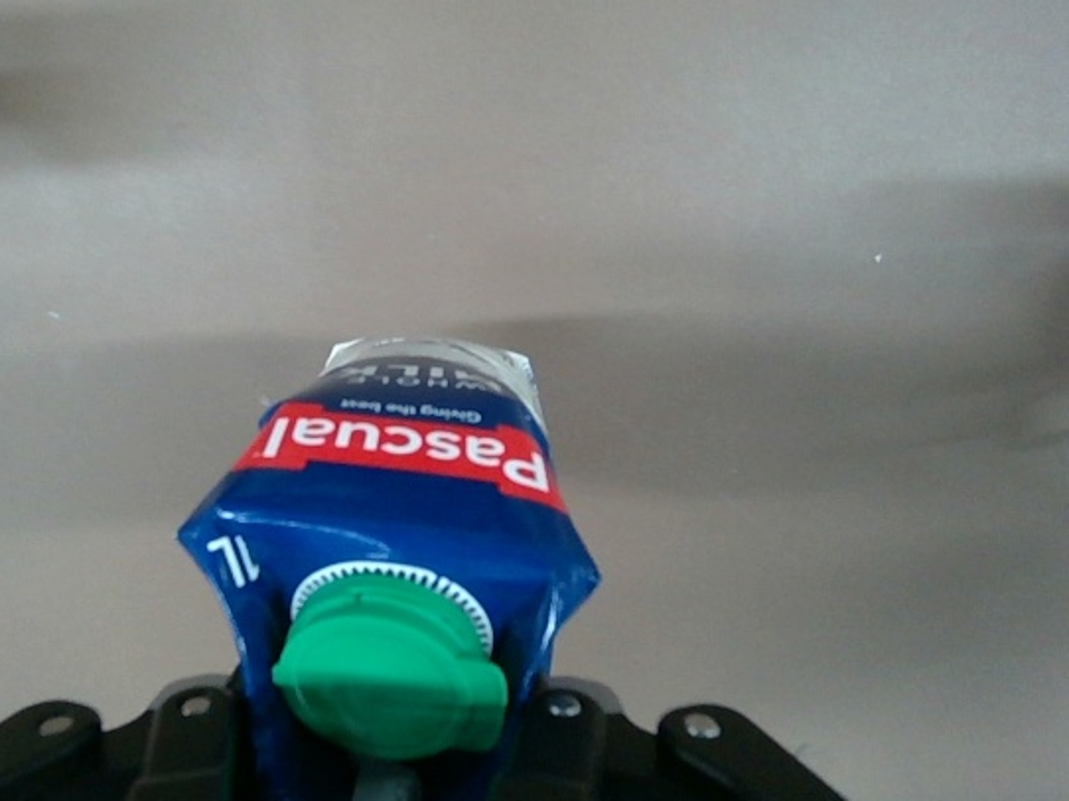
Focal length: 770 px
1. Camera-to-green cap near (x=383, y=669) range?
about 10.6 cm
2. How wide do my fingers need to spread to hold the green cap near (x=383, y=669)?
about 3.3 cm
